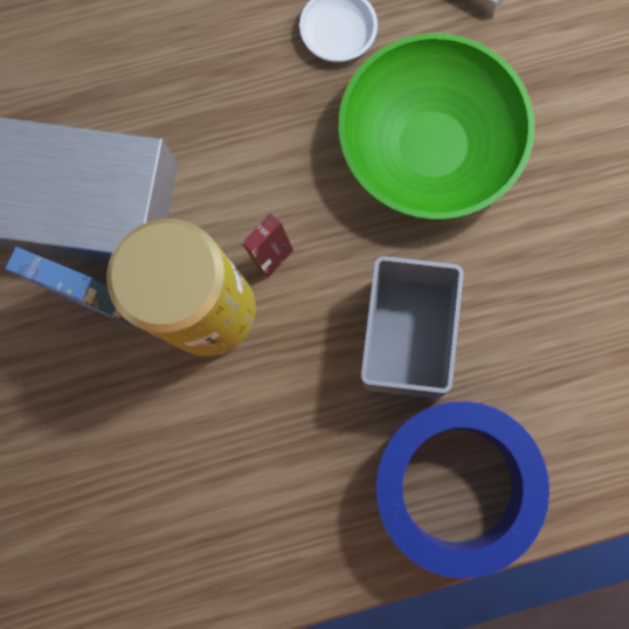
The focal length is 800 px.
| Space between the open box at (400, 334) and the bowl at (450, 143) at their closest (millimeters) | 35 millimeters |
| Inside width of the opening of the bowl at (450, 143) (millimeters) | 127 millimeters |
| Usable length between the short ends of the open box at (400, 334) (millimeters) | 78 millimeters |
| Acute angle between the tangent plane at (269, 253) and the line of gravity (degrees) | 0 deg |
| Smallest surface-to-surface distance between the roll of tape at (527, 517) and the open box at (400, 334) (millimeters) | 6 millimeters |
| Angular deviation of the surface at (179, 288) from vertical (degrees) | 90 deg |
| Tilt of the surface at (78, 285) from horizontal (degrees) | 1 deg |
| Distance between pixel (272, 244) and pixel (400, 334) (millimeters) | 111 millimeters |
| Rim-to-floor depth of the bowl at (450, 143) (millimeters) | 37 millimeters |
